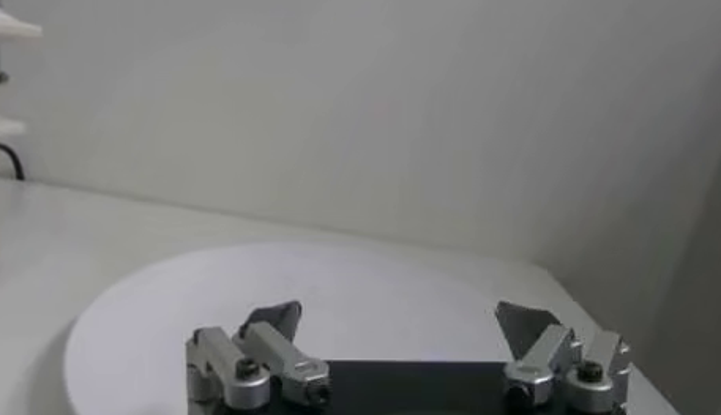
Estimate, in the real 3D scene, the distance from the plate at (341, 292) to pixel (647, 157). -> My estimate is 17.5 inches.
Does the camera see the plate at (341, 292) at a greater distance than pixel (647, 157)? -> no
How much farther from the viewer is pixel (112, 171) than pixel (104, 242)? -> The gap is 5.0 inches.
